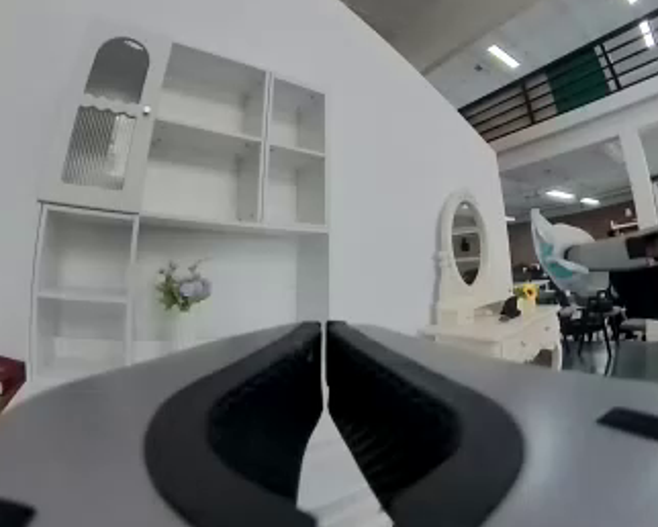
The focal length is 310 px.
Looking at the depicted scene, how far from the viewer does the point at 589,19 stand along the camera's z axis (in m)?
3.117

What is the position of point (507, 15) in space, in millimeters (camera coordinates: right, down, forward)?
(2979, -3744, 3457)

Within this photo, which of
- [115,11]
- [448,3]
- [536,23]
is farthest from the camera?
[448,3]

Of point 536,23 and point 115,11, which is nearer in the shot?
point 115,11

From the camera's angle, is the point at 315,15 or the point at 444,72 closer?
the point at 315,15

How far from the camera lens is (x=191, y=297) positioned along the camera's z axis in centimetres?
96.5

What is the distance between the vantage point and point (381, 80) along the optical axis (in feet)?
5.750

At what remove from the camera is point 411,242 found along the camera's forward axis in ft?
5.916

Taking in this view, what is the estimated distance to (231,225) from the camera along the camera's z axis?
1030 mm

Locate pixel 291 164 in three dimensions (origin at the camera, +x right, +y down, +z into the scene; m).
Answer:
(-0.170, -0.438, 1.319)

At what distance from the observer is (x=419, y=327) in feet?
6.043

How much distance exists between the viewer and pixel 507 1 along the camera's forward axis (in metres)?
3.386

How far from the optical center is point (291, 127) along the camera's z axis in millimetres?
1405

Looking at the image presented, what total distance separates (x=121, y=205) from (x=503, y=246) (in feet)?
8.679

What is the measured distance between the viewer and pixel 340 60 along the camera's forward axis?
5.163 ft

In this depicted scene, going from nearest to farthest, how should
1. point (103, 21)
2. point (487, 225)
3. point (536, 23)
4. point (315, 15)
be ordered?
point (103, 21)
point (315, 15)
point (487, 225)
point (536, 23)

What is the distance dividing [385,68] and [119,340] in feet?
6.998

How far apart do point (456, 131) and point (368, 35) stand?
1031mm

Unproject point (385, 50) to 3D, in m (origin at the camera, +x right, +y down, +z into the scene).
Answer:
(0.422, -1.488, 1.812)

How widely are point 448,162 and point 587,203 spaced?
6.357 meters

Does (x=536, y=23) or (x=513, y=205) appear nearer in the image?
(x=536, y=23)

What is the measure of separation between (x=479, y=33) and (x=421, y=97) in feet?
11.931

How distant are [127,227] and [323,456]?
4.228 feet
